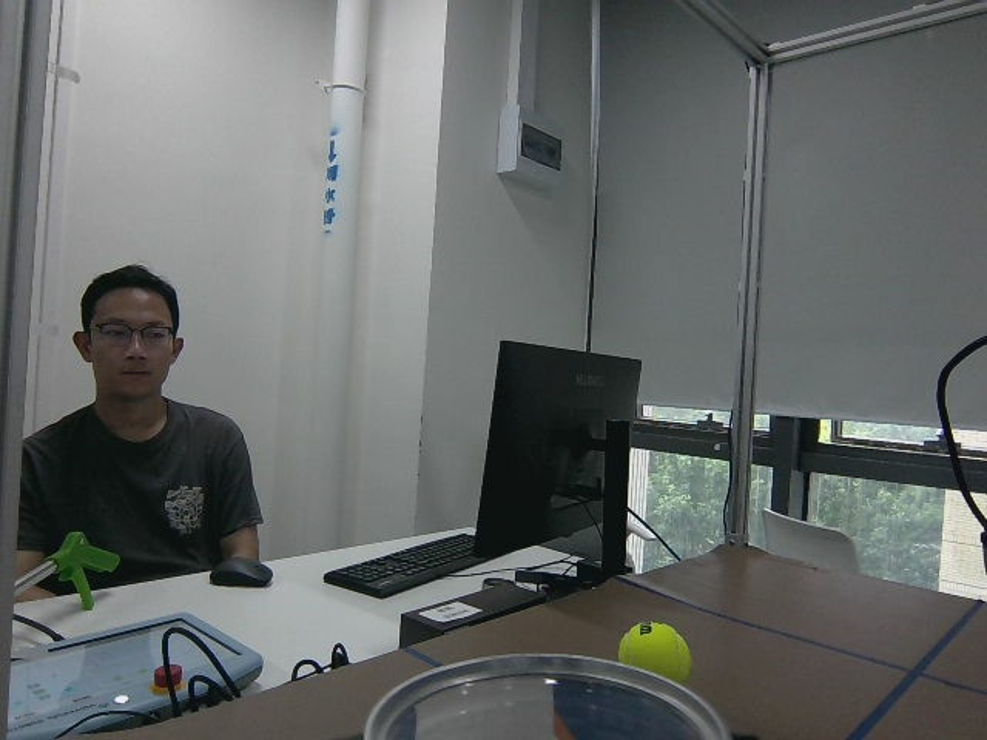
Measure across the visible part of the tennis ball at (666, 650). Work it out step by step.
True size ≈ 6.7 cm
Opposite edges: (623, 636), (692, 659)
Size in pixels = √((692 − 623)² + (659 − 636)²) = 73 px
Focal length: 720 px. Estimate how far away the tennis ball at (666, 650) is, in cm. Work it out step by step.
Distance = focal length × true size / size in pixels = 720 × 6.7 / 73 = 66.1 cm
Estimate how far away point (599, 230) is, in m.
3.073
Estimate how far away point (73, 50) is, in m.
2.123
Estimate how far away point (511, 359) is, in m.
1.024
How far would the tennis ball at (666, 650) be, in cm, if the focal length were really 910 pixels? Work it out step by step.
Distance = focal length × true size / size in pixels = 910 × 6.7 / 73 = 83.5 cm
